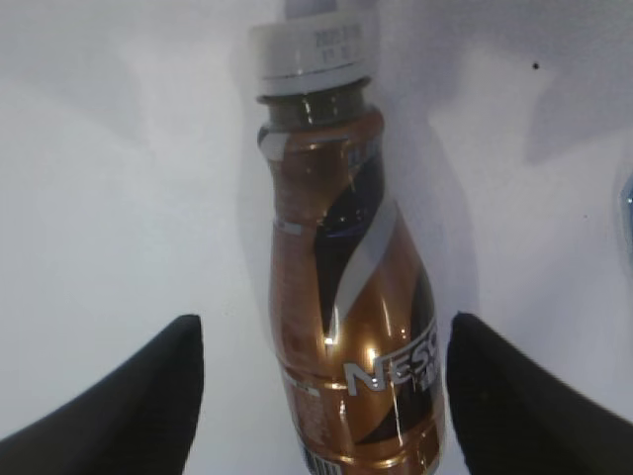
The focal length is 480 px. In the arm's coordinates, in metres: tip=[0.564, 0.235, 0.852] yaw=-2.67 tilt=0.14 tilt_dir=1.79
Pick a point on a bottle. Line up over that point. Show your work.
Bottle: at (352, 312)
Spot straight below the gripper: (328, 291)
Gap right in the picture ≈ 0.007 m
Gap up in the picture ≈ -0.006 m
Picture right, in the arm's axes = (cos(yaw), sin(yaw)) = (cos(-2.67), sin(-2.67)) = (-0.891, -0.454)
Picture up, in the arm's axes = (-sin(yaw), cos(yaw)) = (0.454, -0.891)
Move = gap right × picture right + gap up × picture up = 0.007 × (-0.891, -0.454) + (-0.006) × (0.454, -0.891) = (-0.009, 0.002) m
Target = tip + move = (0.564, 0.235) + (-0.009, 0.002) = (0.555, 0.237) m
Length of the move = √((-0.009)² + 0.002²) = 0.009 m
Lined up before moving (within 0.02 m)? 0.009 < 0.02, so yes
